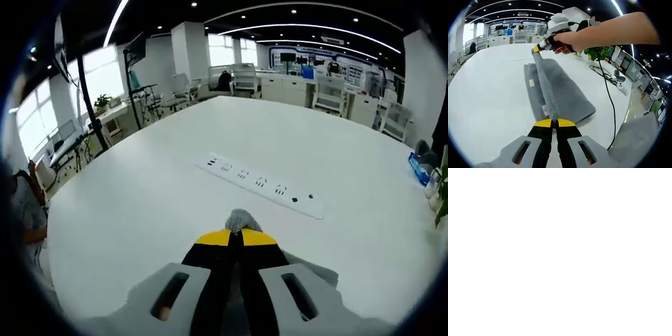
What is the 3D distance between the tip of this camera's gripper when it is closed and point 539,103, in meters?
0.095

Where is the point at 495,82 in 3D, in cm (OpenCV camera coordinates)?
(-24.2, -1.3, 21.1)

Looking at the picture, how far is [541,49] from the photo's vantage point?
0.858 feet

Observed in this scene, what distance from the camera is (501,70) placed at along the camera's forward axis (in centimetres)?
27.3

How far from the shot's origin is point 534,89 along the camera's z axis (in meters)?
0.242

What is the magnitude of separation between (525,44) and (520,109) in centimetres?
83.4

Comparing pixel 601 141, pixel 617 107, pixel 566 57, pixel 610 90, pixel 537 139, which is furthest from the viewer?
pixel 566 57

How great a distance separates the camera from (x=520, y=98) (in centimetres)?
20.0

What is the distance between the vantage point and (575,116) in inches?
6.75

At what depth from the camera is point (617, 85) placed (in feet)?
1.496

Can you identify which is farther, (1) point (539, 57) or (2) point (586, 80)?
(2) point (586, 80)

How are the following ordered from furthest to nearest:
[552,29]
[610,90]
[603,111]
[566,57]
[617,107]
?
[566,57]
[610,90]
[617,107]
[603,111]
[552,29]

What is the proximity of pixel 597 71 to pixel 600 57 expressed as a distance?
0.133 metres

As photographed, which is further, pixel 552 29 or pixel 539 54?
pixel 539 54

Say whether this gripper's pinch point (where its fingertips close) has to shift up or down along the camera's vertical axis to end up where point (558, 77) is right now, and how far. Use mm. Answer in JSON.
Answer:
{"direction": "up", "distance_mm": 83}

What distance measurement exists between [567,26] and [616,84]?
0.577m

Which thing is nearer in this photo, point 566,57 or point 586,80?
point 586,80

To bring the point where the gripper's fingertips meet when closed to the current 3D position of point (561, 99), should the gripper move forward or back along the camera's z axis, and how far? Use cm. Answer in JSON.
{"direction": "forward", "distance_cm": 9.0}

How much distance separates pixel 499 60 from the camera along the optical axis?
33.8cm

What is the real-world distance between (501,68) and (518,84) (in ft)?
0.558

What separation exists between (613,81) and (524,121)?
670mm

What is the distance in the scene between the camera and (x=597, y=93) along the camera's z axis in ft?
1.043

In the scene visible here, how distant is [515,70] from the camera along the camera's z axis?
29.7 cm

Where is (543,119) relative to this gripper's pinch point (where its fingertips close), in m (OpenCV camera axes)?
(-0.035, 0.034, 0.046)

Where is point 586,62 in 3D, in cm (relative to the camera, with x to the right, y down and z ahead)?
(29.0, -22.6, 68.3)

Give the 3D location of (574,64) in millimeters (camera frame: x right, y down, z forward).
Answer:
(124, -155, 533)

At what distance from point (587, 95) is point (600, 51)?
49.1 cm
